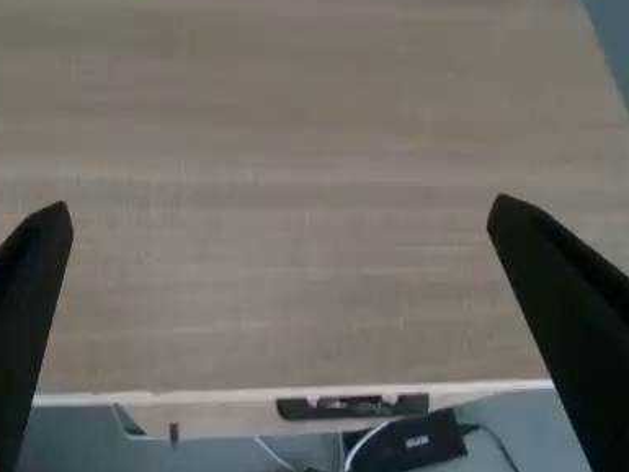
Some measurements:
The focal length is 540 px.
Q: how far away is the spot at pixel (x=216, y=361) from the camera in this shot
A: Approximately 0.264 m.
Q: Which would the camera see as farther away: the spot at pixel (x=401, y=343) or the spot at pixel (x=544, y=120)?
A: The spot at pixel (x=544, y=120).
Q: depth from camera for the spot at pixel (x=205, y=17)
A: Approximately 0.358 m.
